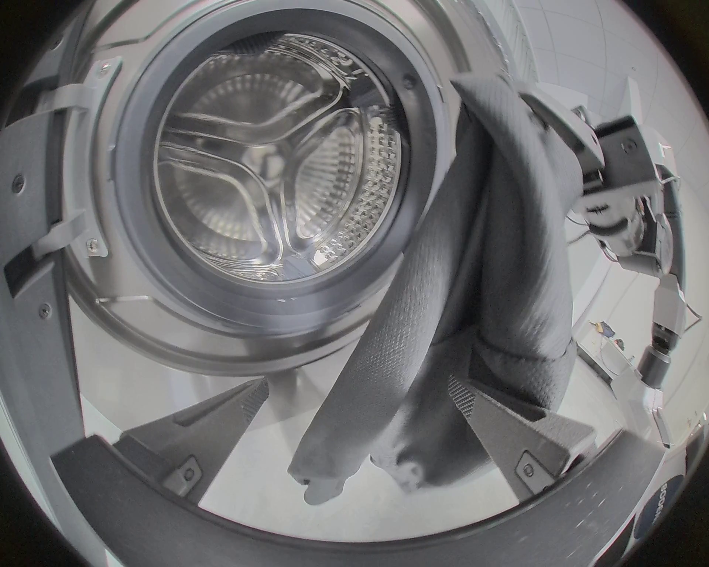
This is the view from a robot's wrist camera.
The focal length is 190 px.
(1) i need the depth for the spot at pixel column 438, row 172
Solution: about 21.1 centimeters
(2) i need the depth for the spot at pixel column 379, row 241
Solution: about 30.2 centimeters
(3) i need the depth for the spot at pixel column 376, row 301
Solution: about 29.0 centimeters
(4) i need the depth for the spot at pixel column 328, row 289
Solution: about 28.0 centimeters
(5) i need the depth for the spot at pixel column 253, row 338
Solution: about 18.8 centimeters
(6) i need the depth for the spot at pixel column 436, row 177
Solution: about 21.7 centimeters
